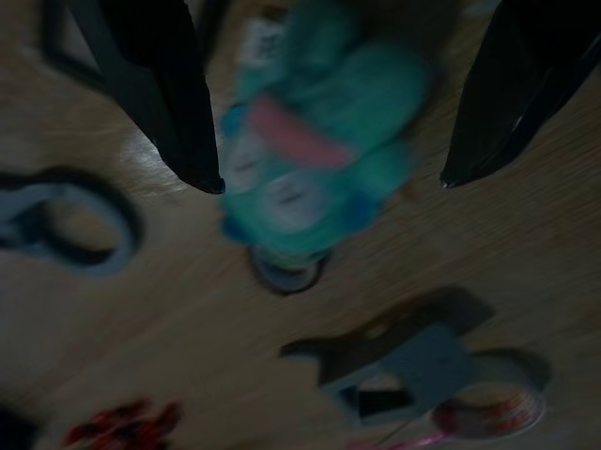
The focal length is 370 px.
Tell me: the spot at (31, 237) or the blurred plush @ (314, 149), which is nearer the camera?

the blurred plush @ (314, 149)

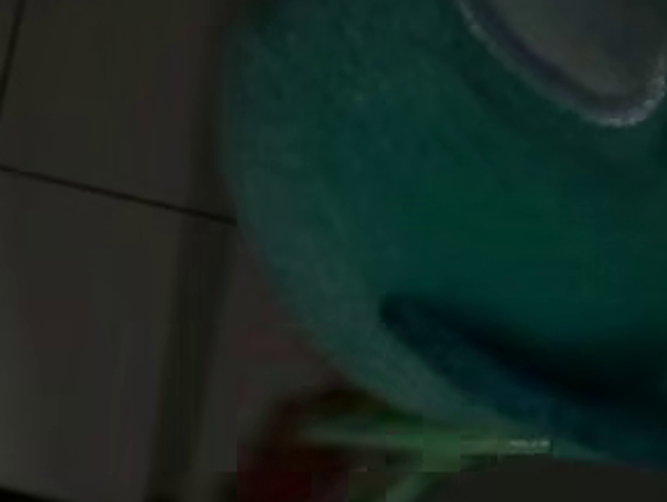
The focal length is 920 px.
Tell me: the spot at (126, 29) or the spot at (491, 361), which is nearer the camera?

the spot at (491, 361)

